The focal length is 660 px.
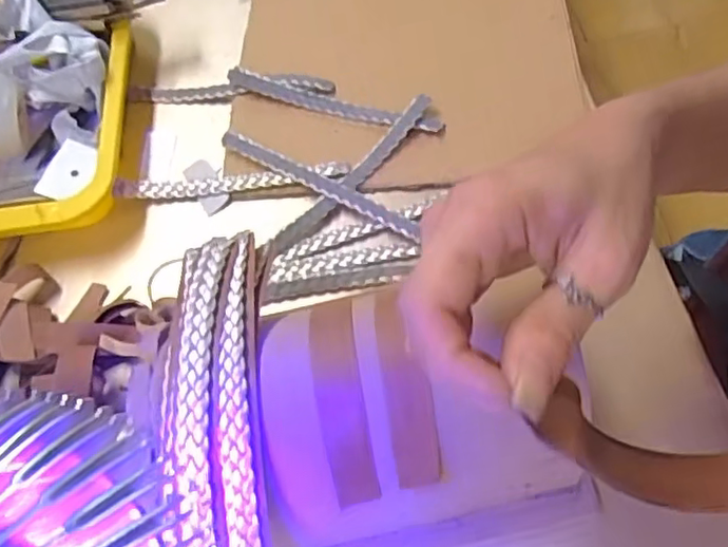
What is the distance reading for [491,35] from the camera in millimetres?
674

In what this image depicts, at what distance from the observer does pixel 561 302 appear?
204mm

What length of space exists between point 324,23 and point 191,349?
45.0cm

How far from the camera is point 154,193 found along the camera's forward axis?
1.575ft

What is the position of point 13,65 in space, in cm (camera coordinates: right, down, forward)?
(-25.8, -15.3, 48.6)

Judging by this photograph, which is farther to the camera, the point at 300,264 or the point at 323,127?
the point at 323,127

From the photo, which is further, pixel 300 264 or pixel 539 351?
pixel 300 264

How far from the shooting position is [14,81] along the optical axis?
0.488 meters

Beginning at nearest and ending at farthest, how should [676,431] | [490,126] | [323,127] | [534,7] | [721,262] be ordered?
[676,431] < [721,262] < [323,127] < [534,7] < [490,126]

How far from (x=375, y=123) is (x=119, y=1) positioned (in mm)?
222

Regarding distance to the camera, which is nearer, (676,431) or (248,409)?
(248,409)

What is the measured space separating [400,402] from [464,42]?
19.26 inches

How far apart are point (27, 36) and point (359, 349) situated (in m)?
0.365

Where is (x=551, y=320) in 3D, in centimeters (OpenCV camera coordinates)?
(5.7, 1.4, 20.2)

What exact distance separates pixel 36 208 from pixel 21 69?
0.410 ft

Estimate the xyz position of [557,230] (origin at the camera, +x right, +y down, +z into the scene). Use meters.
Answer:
(0.061, -0.014, 0.209)

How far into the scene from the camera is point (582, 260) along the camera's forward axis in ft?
0.684

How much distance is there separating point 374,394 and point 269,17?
1.448ft

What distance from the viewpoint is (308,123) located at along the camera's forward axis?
50.9 centimetres

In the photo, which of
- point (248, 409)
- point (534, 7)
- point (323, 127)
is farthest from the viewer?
point (534, 7)

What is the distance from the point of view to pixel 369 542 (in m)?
0.347

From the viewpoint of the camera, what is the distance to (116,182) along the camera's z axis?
1.551ft

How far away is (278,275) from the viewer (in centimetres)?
44.0
